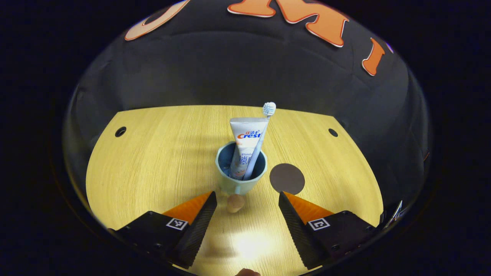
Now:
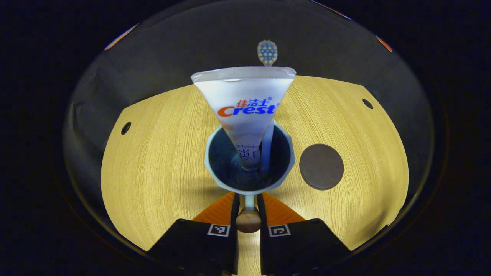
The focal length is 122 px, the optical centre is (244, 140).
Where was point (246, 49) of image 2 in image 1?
[241, 88]
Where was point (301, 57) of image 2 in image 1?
[279, 98]
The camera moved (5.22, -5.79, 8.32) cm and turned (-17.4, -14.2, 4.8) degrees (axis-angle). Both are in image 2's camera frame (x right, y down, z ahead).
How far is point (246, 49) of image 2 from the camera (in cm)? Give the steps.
Match in image 1: (241, 88)
Lens distortion: too large to triangulate
Estimated depth ≈ 22.9 cm
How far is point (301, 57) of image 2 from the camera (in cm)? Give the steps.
Match in image 1: (279, 98)
Lens distortion: too large to triangulate
Estimated depth ≈ 24.4 cm
